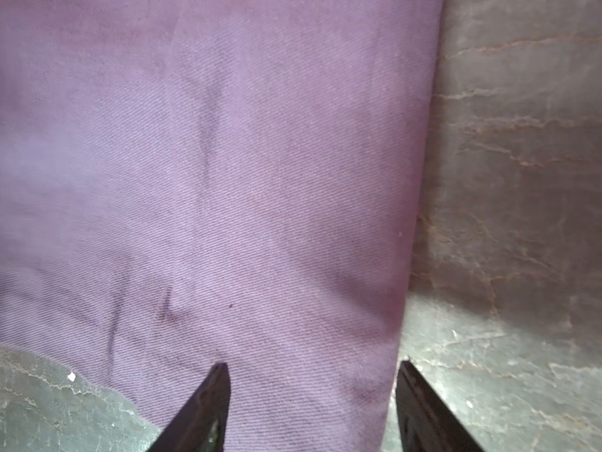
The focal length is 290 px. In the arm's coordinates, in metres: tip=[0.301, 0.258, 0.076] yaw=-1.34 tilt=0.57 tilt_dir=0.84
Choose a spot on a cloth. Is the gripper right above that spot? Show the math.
Cloth: at (170, 130)
Going straight down, the gripper lands at: (346, 328)
Gap right in the picture ~ -0.094 m
Gap up in the picture ~ 0.096 m
Picture right, in the arm's axes = (cos(yaw), sin(yaw)) = (cos(-1.34), sin(-1.34)) = (0.229, -0.973)
Picture up, in the arm's axes = (-sin(yaw), cos(yaw)) = (0.973, 0.229)
Move = gap right * picture right + gap up * picture up = -0.094 * (0.229, -0.973) + 0.096 * (0.973, 0.229) = (0.072, 0.113) m
Target = tip + move = (0.301, 0.258) + (0.072, 0.113) = (0.373, 0.371) m
Distance to move = sqrt(0.072**2 + 0.113**2) = 0.134 m
Lined up (within 0.02 m)? 0.134 >= 0.02, so no
